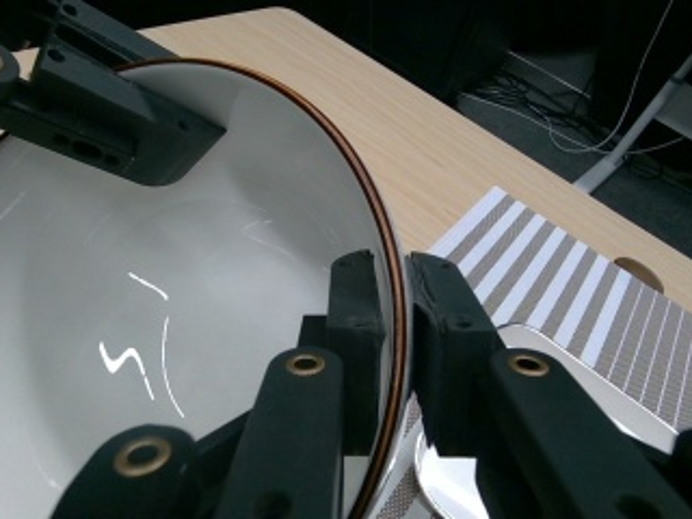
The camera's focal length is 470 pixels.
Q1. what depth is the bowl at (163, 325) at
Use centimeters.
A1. Looks like 14cm.

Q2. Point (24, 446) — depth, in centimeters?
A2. That's 12cm.

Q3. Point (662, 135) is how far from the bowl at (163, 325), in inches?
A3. Estimated: 87in.

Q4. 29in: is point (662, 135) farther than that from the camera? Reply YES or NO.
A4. YES

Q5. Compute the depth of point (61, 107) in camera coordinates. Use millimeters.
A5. It's about 98mm away.

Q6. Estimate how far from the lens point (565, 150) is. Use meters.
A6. Roughly 1.93m.

